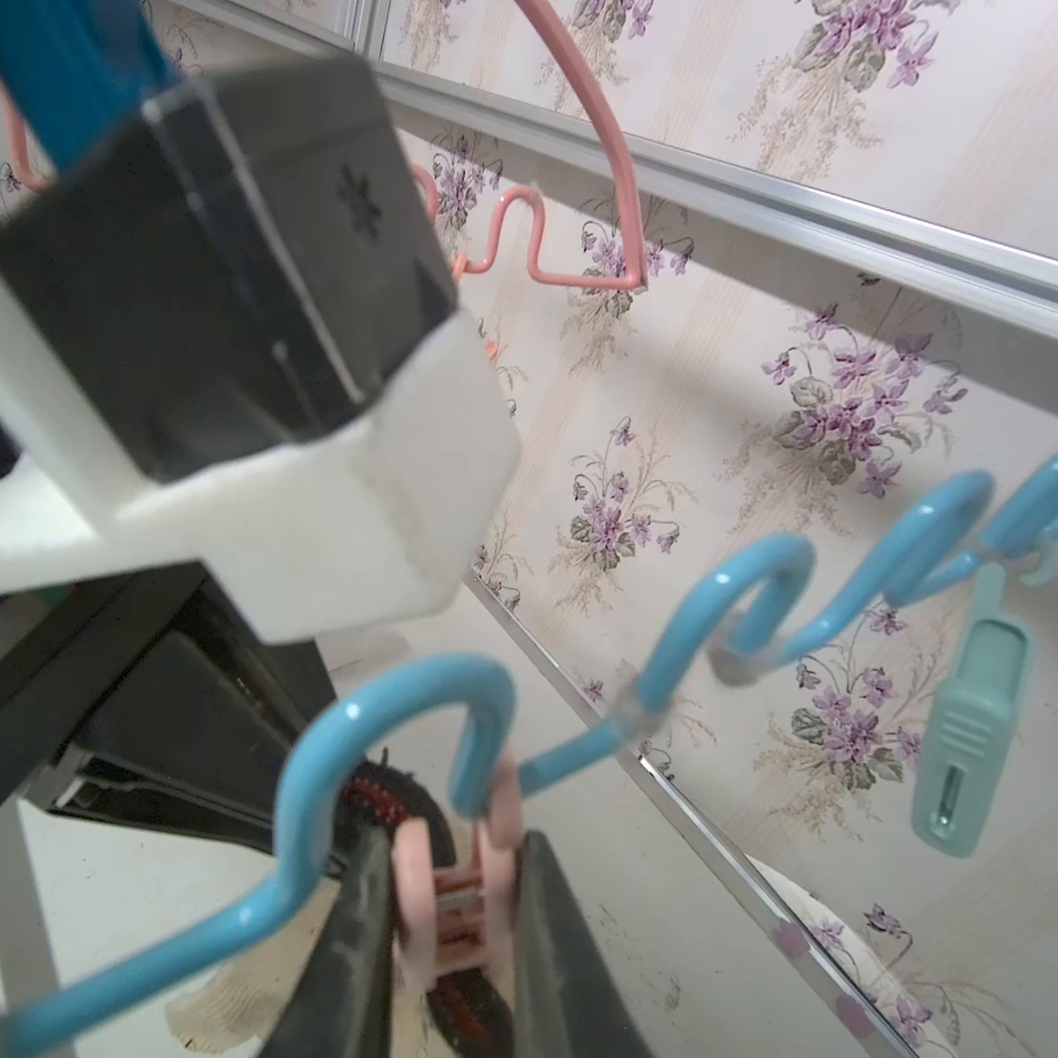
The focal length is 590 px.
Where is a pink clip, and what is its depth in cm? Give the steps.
Position in the image: (455, 901)
Opposite edges: (393, 878), (516, 872)
Apparent size = √((516 − 393)² + (878 − 872)²) = 123 px
Physical size ≈ 1.8 cm
Depth = focal length × physical size / apparent size = 590 × 1.8 / 123 = 8.6 cm
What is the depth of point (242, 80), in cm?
4.6
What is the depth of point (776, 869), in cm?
47.6
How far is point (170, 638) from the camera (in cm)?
10.8
